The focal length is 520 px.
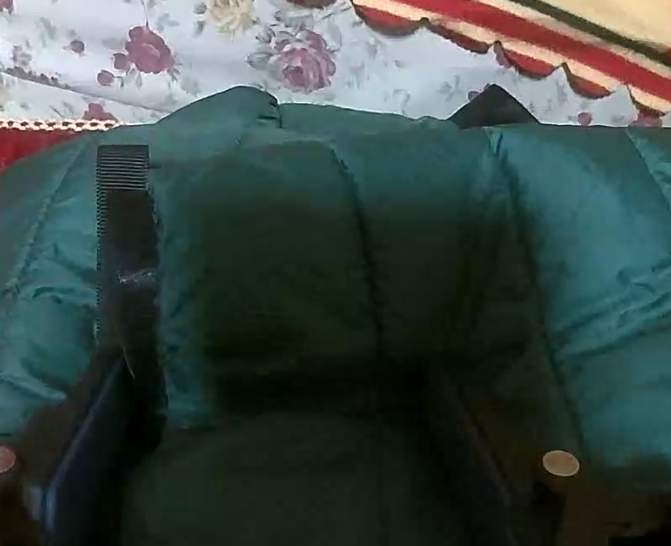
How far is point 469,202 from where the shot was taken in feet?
0.397

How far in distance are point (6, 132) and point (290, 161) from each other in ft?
0.682

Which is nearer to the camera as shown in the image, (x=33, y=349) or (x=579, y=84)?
(x=33, y=349)

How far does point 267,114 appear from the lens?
7.44 inches

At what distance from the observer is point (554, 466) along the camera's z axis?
0.251 feet

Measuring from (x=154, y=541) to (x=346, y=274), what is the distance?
0.214 ft

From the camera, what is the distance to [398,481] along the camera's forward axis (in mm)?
93

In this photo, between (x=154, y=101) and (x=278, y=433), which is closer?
(x=278, y=433)

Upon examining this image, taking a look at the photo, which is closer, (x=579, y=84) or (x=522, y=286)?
(x=522, y=286)

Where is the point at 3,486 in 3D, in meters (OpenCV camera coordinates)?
(-0.050, 0.034, 0.063)

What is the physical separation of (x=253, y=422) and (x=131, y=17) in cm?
20.4

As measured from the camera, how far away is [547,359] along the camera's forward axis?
11.2 centimetres

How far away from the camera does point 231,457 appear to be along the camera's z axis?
0.095 m

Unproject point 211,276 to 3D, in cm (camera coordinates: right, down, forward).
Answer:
(-2.5, 0.1, 10.3)

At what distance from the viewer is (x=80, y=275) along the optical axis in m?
0.114

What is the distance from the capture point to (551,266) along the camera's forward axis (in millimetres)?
122

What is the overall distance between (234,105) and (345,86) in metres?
0.066

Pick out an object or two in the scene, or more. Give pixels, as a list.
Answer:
- dark green quilted padded jacket (661,275)
